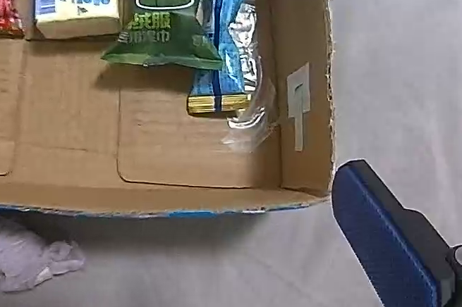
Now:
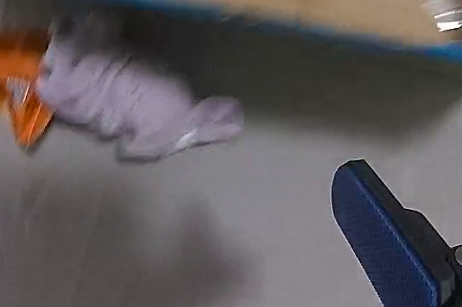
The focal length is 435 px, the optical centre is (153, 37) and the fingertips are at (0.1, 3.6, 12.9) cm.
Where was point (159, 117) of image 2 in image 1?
[19, 263]
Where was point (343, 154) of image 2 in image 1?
[171, 267]
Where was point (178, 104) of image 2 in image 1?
[31, 252]
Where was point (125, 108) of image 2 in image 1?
out of view
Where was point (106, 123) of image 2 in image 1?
out of view
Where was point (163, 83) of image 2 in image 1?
[17, 238]
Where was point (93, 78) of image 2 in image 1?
out of view
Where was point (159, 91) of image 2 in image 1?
[16, 245]
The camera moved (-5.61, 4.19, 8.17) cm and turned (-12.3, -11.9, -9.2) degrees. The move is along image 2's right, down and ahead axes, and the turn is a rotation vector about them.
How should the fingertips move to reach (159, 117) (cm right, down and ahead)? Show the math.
Same point in image 1: (19, 263)
Lens distortion: too large to triangulate
Estimated depth ≈ 22.3 cm
Right of the camera = (x - centre x) · depth / focal length = (159 - 153) · 22.3 / 435 = 0.3 cm
Down from the camera = (y - centre y) · depth / focal length = (117 - 37) · 22.3 / 435 = 4.1 cm
From the fingertips = (right, down, depth) - fingertips = (0.3, 4.1, 22.3) - (0.1, 3.6, 12.9) = (0.2, 0.5, 9.4) cm
Between the fingers? no
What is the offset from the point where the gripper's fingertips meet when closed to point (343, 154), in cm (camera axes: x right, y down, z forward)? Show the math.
Same point in image 1: (171, 267)
Lens distortion: too large to triangulate
Estimated depth ≈ 22.6 cm
Right of the camera ≈ 10.9 cm
Down from the camera ≈ 6.7 cm
From the fingertips = (right, down, depth) - fingertips = (10.9, 6.7, 22.6) - (0.1, 3.6, 12.9) = (10.8, 3.1, 9.7) cm
Between the fingers? no
